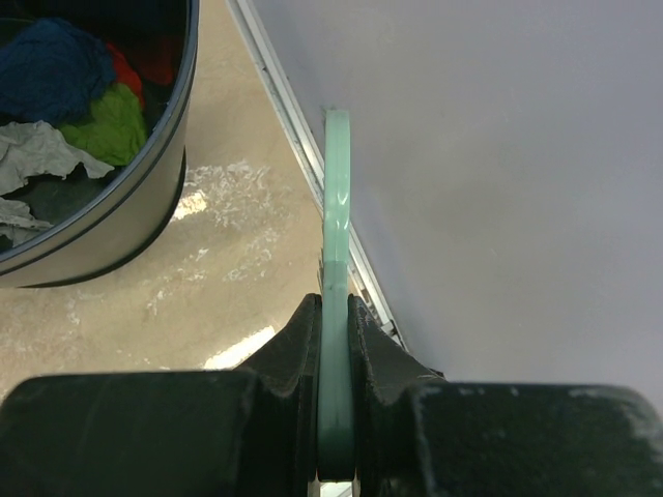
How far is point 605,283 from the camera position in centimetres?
25.2

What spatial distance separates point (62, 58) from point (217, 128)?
13.4 cm

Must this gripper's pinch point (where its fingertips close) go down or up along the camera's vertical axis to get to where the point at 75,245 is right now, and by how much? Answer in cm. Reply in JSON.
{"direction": "up", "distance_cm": 2.2}

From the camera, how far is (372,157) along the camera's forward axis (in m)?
0.40

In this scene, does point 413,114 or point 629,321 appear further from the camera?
point 413,114

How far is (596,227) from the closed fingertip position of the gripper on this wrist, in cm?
18.3

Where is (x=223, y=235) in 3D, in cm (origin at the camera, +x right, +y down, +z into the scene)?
(-11.7, -1.9, 40.8)

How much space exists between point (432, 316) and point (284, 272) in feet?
0.55

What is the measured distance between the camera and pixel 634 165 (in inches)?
8.16

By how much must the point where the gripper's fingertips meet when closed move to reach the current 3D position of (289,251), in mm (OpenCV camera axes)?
(-52, -22, 286)

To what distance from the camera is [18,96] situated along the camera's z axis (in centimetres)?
31.2

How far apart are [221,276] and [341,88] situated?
21.9 cm

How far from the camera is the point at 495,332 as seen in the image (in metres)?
0.37

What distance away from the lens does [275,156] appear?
0.43m

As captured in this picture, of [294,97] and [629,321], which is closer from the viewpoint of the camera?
[629,321]

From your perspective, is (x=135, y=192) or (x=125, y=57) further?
(x=125, y=57)

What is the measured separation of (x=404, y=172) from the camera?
0.37m

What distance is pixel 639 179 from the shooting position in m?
0.21

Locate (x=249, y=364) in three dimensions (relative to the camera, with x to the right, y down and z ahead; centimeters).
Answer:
(-1.9, 2.3, 8.6)

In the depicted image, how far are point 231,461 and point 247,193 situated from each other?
0.40m

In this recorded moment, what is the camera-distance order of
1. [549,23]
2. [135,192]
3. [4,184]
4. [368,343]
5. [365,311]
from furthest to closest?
[4,184]
[549,23]
[135,192]
[365,311]
[368,343]

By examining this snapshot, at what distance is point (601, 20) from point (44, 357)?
0.45 meters

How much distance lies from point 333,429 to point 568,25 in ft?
0.74

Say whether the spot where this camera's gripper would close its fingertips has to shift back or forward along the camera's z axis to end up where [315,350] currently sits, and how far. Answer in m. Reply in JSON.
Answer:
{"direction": "back", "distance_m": 0.050}

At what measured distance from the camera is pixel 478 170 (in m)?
0.30

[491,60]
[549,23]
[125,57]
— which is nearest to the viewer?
[549,23]

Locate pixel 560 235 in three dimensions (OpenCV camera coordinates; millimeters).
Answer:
(144, -13, 264)
